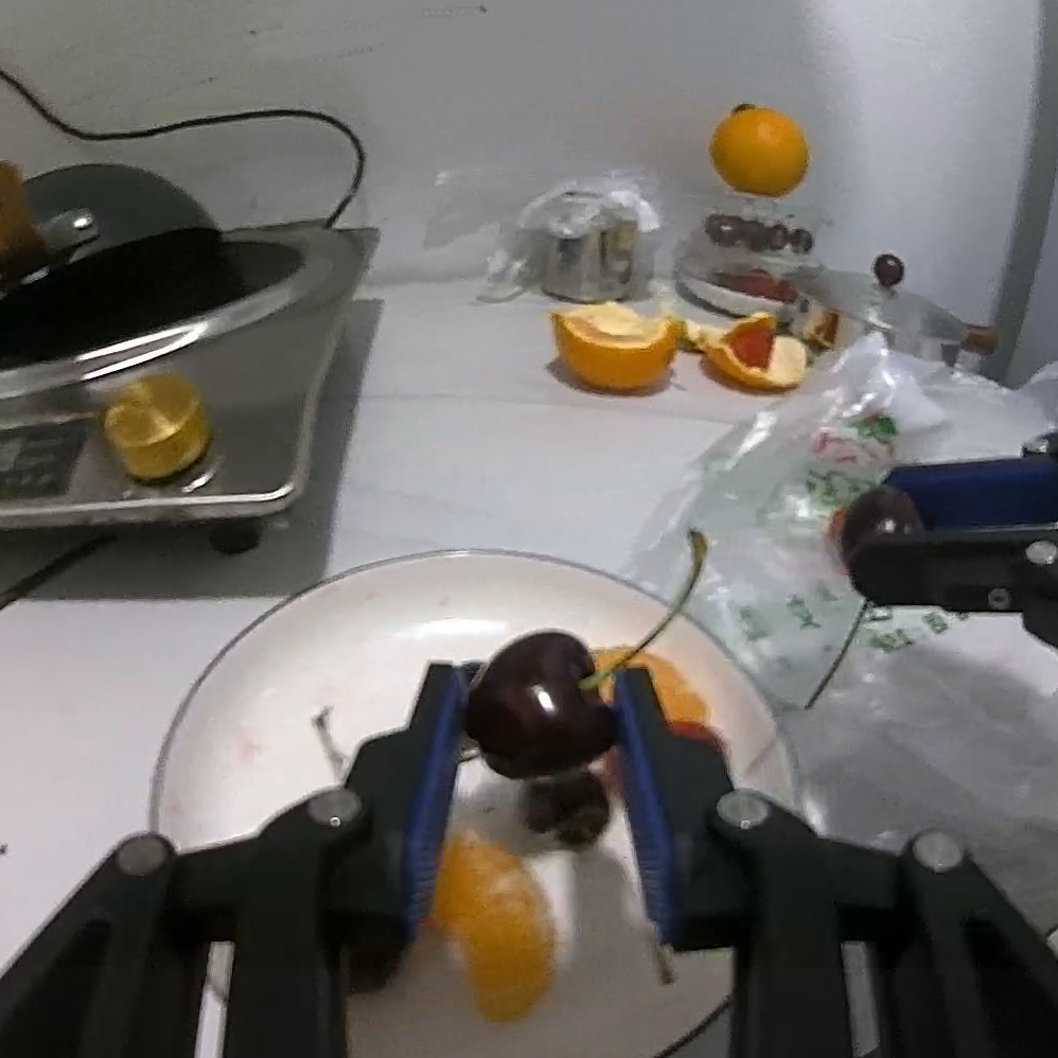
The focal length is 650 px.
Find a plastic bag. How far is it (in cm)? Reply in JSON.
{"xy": [958, 722], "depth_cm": 21.7}
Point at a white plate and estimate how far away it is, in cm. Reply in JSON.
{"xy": [352, 646], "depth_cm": 22.3}
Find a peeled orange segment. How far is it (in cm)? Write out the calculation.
Position in the image: (617, 349)
Opposite edges: (557, 347), (676, 347)
Size in the image = 676 - 557 = 119 px
Physical size ≈ 7.9 cm
Depth = focal length · physical size / size in the image = 650 · 7.9 / 119 = 43.2 cm
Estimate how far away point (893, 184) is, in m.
0.68
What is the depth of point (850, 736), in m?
0.21
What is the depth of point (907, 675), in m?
0.24
